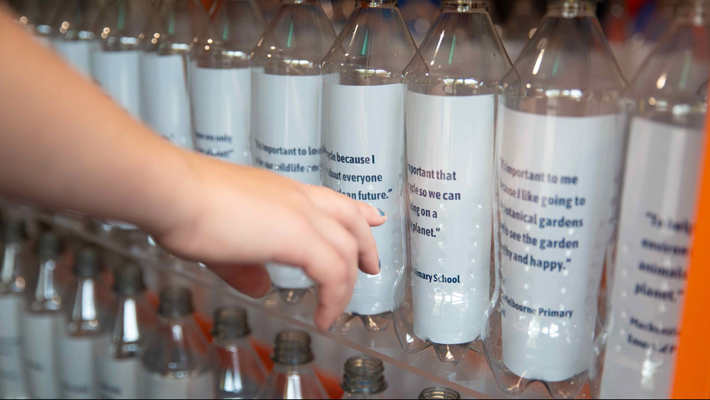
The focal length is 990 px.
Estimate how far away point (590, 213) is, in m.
0.54
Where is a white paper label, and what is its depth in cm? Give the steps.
Location: (553, 237)
Opposite edges: (545, 379), (559, 117)
Size in pixels = √((559 - 545)² + (379 - 117)²) = 262 px
Real size ≈ 14.5 cm
Depth = focal length × real size / size in pixels = 990 × 14.5 / 262 = 54.8 cm
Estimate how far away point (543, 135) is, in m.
0.53
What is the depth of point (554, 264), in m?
0.55
